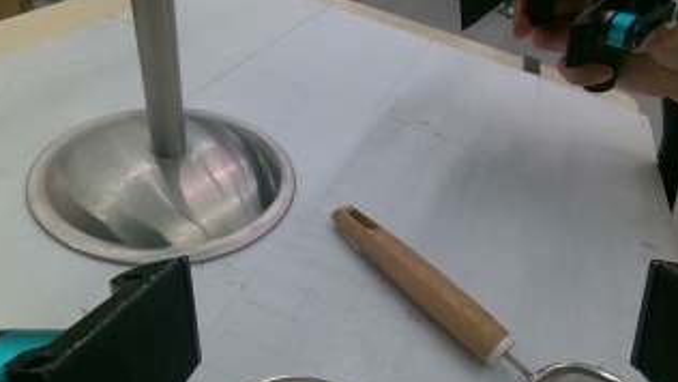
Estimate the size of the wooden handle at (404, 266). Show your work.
Physical size ≈ 11.9 cm
Edge pixels: (339, 209), (503, 352)
Size in the image = √((503 − 339)² + (352 − 209)²) = 218 px
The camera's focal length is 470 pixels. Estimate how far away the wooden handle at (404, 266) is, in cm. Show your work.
Depth = focal length × physical size / size in the image = 470 × 11.9 / 218 = 25.7 cm
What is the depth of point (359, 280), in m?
0.254
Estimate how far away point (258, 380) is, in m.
0.201
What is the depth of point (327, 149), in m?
0.335
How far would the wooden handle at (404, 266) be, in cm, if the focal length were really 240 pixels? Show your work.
Depth = focal length × physical size / size in the image = 240 × 11.9 / 218 = 13.1 cm
